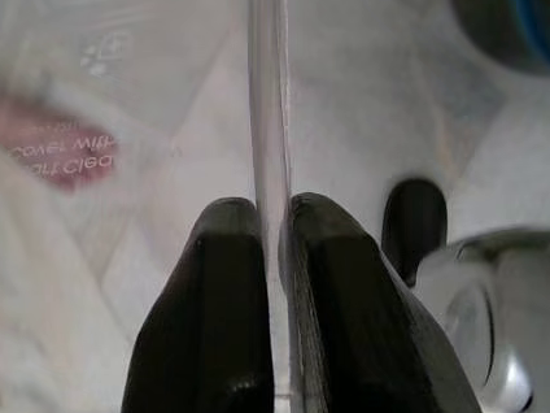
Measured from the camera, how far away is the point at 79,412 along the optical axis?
72.7 centimetres

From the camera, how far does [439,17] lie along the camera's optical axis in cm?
62.4

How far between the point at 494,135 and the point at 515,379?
414mm

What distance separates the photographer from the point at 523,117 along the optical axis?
624mm

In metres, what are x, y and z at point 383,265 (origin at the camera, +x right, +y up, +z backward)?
(0.015, -0.008, -0.073)

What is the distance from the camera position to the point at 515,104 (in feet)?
2.045

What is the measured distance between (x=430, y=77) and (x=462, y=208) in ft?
0.520

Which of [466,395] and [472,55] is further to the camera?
[472,55]

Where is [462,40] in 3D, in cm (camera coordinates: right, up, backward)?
(21.9, 19.4, -62.4)

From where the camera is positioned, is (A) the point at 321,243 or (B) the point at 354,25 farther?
(B) the point at 354,25

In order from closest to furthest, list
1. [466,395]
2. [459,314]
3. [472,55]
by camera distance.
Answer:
[466,395] < [459,314] < [472,55]

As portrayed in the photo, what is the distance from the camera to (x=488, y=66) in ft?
2.046

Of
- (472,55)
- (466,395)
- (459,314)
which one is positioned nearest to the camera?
(466,395)

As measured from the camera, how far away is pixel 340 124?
2.098 ft

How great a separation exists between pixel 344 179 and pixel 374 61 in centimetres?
14.5

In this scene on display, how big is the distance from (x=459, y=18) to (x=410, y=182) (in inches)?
7.88

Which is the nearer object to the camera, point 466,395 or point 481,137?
point 466,395

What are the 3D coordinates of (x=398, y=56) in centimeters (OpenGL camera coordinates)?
(14.7, 17.9, -63.0)

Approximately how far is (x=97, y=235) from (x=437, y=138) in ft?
1.524

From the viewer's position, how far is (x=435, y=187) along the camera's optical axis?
0.637 meters

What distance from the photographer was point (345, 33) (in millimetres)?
632

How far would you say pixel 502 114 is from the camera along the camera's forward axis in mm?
626

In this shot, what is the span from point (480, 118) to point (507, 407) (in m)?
0.399
